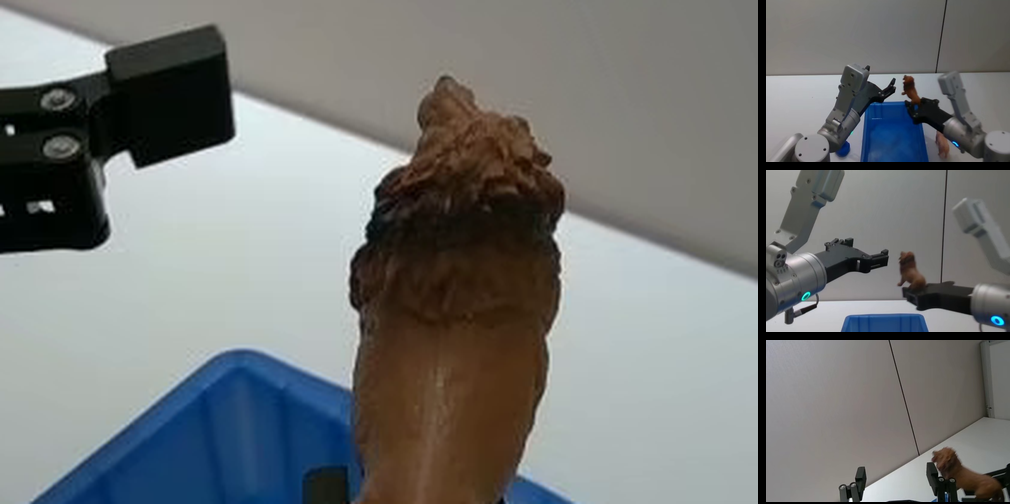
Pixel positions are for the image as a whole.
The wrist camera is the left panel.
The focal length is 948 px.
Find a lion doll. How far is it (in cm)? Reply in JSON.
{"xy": [449, 375], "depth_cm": 14.9}
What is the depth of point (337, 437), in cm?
32.3
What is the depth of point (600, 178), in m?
0.533
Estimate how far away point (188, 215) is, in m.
0.542
